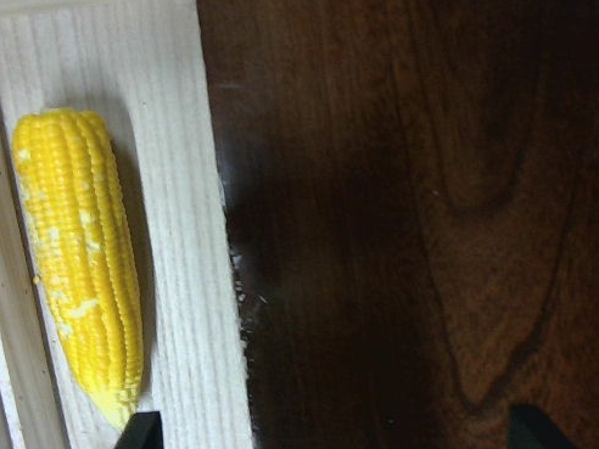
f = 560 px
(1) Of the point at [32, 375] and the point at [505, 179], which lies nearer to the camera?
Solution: The point at [505, 179], by the look of it.
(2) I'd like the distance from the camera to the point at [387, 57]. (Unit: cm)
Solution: The depth is 22.1 centimetres.
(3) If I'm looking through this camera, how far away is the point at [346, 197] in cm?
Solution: The camera is 23.1 centimetres from the point at [346, 197].
